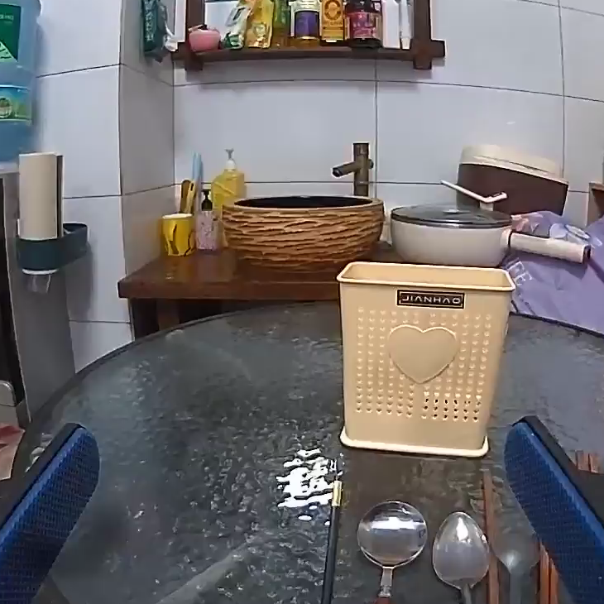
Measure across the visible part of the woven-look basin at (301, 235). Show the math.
Physical size ≈ 37.4 cm
Opposite edges: (217, 230), (380, 234)
Apparent size = √((380 - 217)² + (234 - 230)²) = 163 px
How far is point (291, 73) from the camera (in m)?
1.392
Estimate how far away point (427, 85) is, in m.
1.383
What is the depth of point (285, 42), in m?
1.299
